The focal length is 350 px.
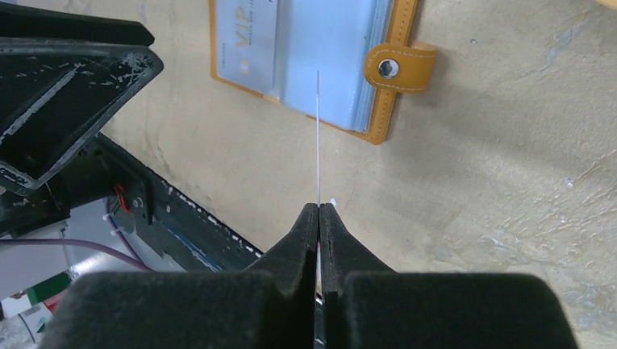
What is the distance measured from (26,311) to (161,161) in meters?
0.533

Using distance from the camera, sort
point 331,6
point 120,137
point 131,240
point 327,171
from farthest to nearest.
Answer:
point 131,240 → point 120,137 → point 327,171 → point 331,6

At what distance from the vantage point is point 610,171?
5.72 inches

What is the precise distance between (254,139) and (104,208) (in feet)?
1.306

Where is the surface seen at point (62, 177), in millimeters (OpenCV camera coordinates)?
(-295, 4, 429)

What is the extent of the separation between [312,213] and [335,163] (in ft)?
0.392

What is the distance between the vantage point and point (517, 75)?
0.156 m

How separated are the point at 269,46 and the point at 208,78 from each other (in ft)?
0.297

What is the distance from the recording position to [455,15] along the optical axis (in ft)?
0.536

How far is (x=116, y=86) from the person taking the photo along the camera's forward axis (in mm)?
170

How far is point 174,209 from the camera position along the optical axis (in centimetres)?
41.9

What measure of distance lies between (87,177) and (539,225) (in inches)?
19.09

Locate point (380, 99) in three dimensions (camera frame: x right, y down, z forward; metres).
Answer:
(0.041, -0.042, 0.196)

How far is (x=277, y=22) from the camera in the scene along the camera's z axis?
0.220 m

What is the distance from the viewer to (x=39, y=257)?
0.935m

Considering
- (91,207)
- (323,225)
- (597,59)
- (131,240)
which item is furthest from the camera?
(91,207)

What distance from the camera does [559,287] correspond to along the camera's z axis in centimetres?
17.5

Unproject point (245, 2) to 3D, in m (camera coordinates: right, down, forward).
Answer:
(-0.041, -0.113, 0.231)

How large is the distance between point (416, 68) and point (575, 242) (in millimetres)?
114

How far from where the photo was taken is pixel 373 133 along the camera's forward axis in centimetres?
20.7

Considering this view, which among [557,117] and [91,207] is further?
[91,207]

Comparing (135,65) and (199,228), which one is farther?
(199,228)

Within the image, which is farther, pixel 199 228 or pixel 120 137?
pixel 120 137
